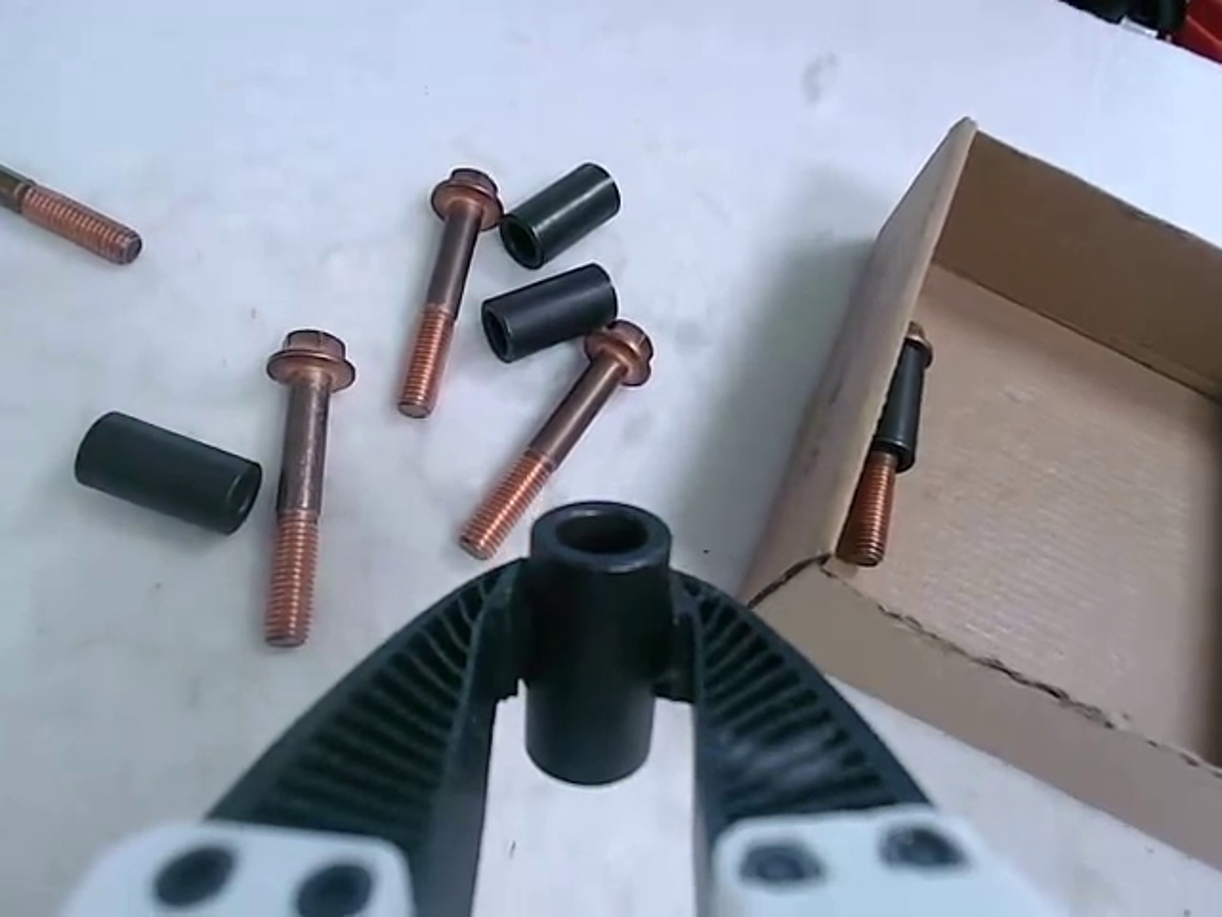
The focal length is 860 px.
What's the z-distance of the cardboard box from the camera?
20.9 centimeters.

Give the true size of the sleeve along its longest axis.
4.2 centimeters.

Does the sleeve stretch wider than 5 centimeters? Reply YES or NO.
NO.

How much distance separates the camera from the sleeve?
12.3 centimeters.

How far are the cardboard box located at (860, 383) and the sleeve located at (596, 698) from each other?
11.8 centimeters.

